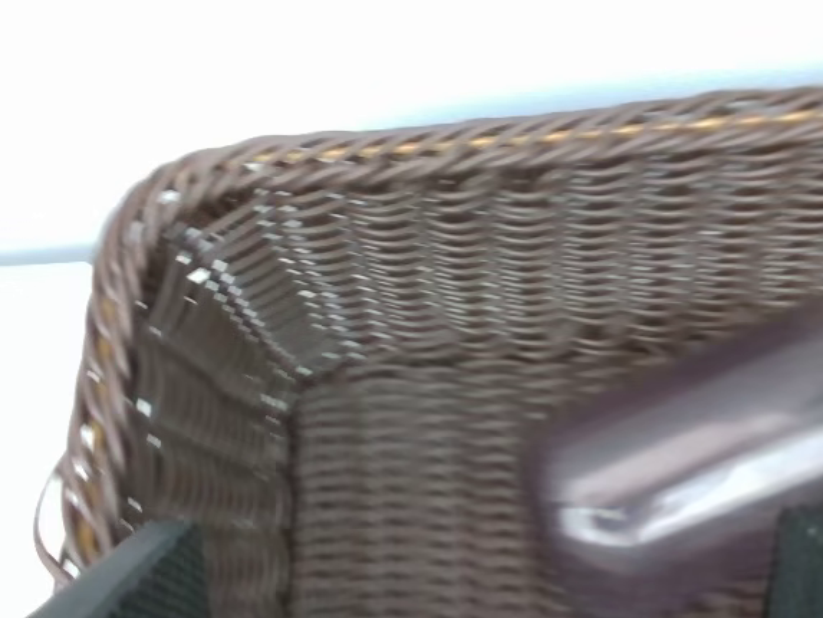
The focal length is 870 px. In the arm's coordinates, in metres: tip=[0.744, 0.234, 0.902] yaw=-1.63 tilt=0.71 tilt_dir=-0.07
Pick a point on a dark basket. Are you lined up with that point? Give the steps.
Dark basket: at (339, 321)
Spot straight below the gripper: (474, 580)
Gap right in the picture ≈ -0.045 m
Gap up in the picture ≈ 0.085 m
Picture right, in the arm's axes = (cos(yaw), sin(yaw)) = (cos(-1.63), sin(-1.63)) = (-0.059, -0.998)
Picture up, in the arm's axes = (-sin(yaw), cos(yaw)) = (0.998, -0.059)
Move = gap right × picture right + gap up × picture up = -0.045 × (-0.059, -0.998) + 0.085 × (0.998, -0.059) = (0.087, 0.040) m
Target = tip + move = (0.744, 0.234) + (0.087, 0.040) = (0.831, 0.274) m
Distance to move = √(0.087² + 0.040²) = 0.096 m
Lined up (within 0.02 m)? 0.096 ≥ 0.02, so no
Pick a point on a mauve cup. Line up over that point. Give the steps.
Mauve cup: at (662, 487)
Spot straight below the gripper: (474, 580)
Gap right in the picture ≈ 0.051 m
Gap up in the picture ≈ 0.022 m
Picture right, in the arm's axes = (cos(yaw), sin(yaw)) = (cos(-1.63), sin(-1.63)) = (-0.059, -0.998)
Picture up, in the arm's axes = (-sin(yaw), cos(yaw)) = (0.998, -0.059)
Move = gap right × picture right + gap up × picture up = 0.051 × (-0.059, -0.998) + 0.022 × (0.998, -0.059) = (0.019, -0.052) m
Target = tip + move = (0.744, 0.234) + (0.019, -0.052) = (0.763, 0.182) m
Distance to move = √(0.019² + (-0.052)²) = 0.055 m
Lined up to begin with (within 0.02 m)? 0.055 ≥ 0.02, so no
